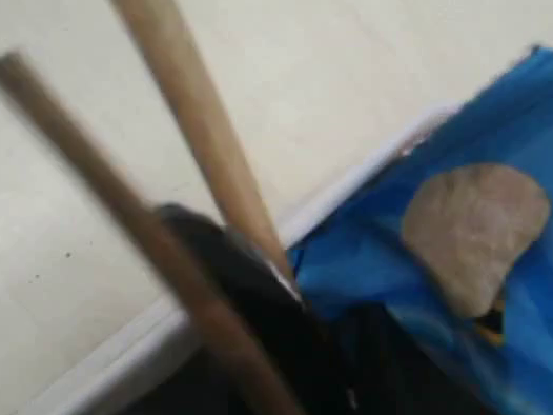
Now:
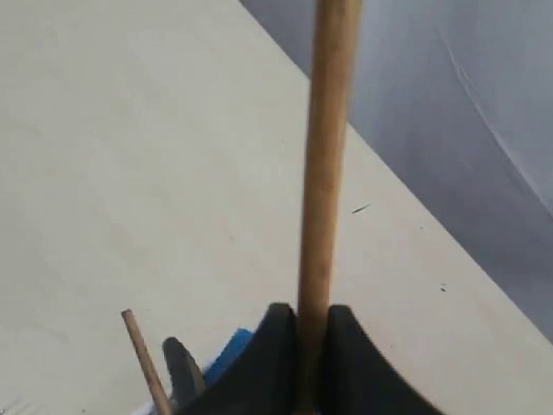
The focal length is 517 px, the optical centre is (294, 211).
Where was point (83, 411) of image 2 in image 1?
[68, 251]
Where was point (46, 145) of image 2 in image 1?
out of view
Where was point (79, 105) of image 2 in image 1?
out of view
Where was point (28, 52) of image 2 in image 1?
out of view
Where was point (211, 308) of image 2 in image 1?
[301, 90]
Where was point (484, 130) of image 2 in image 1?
out of view
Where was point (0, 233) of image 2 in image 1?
out of view
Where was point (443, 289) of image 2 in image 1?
out of view
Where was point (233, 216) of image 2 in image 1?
out of view
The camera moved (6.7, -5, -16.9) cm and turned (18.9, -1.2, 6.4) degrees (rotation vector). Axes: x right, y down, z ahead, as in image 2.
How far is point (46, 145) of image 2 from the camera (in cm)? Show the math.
In image 1: out of view, so can't triangulate
Depth ≈ 38.5 cm
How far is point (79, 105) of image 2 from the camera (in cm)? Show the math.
In image 1: out of view, so can't triangulate
Depth ≈ 41.3 cm
